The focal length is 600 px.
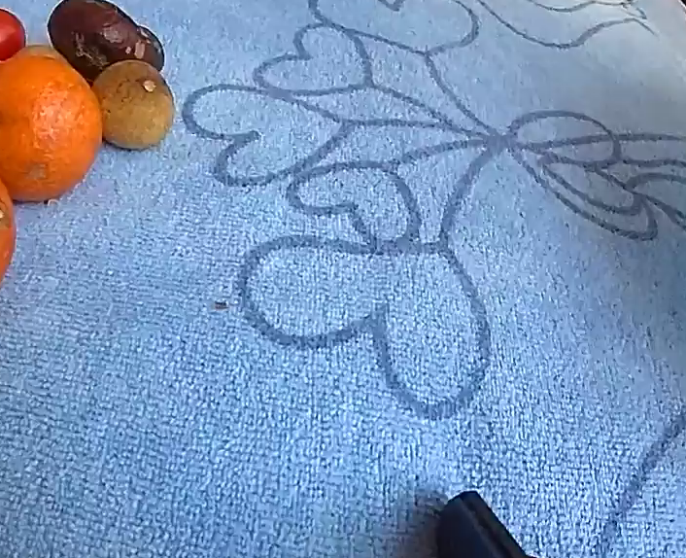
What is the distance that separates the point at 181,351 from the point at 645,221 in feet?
0.525

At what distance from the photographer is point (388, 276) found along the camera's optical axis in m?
0.148

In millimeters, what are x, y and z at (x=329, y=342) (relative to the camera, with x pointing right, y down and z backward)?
(-3, 14, -133)

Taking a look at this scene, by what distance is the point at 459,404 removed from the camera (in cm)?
12.9

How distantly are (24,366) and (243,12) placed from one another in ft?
0.572

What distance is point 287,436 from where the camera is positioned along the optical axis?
0.116m

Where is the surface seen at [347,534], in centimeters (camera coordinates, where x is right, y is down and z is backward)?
(0.2, 4.7, -10.6)

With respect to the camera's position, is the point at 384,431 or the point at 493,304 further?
the point at 493,304

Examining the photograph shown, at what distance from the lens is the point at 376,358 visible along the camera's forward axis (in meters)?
0.132

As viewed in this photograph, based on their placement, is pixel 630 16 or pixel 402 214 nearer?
pixel 402 214

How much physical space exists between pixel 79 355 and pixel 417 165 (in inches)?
4.38

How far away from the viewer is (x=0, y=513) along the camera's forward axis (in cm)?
9.4

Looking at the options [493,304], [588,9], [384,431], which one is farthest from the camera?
[588,9]

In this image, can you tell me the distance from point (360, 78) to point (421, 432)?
133 millimetres

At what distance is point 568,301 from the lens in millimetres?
156

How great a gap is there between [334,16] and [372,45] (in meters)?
0.026

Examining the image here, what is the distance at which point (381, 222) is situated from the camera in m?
0.160

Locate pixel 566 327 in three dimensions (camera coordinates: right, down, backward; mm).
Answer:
(60, 11, -150)

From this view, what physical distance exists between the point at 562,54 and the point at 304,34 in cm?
12.2

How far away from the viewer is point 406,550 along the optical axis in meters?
0.106

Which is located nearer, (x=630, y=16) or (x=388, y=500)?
(x=388, y=500)

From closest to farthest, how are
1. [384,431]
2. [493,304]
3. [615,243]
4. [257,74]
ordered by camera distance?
[384,431]
[493,304]
[615,243]
[257,74]

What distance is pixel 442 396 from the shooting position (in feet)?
0.425
